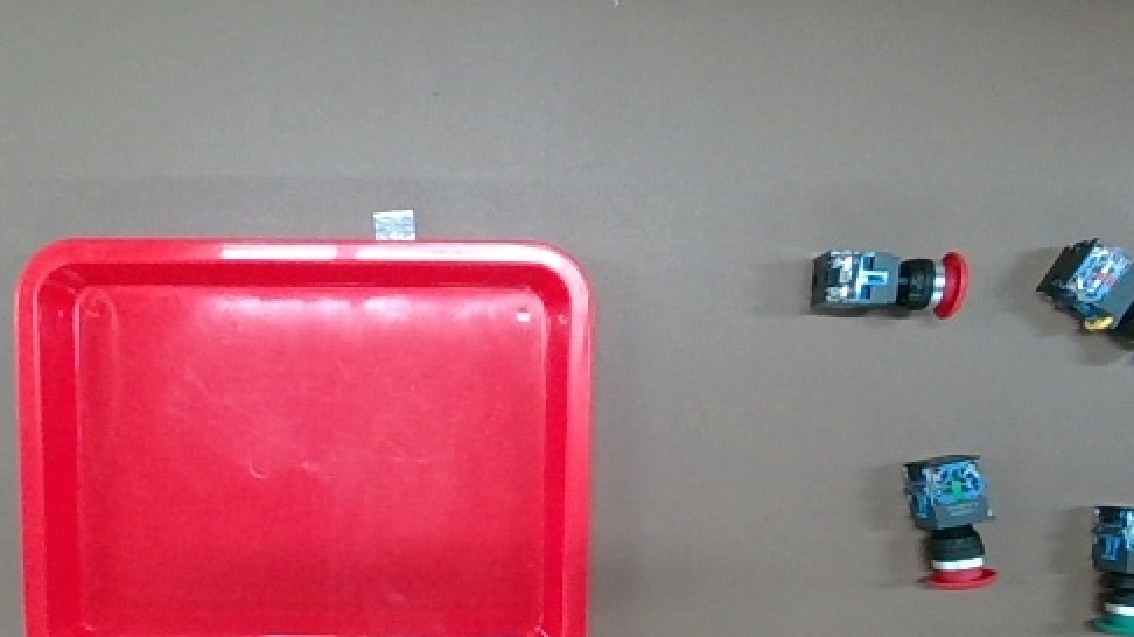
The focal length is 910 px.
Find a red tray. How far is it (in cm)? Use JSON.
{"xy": [306, 453], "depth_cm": 55.3}
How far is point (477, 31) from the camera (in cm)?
53.4
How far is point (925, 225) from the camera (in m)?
0.546
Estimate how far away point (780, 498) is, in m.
0.559
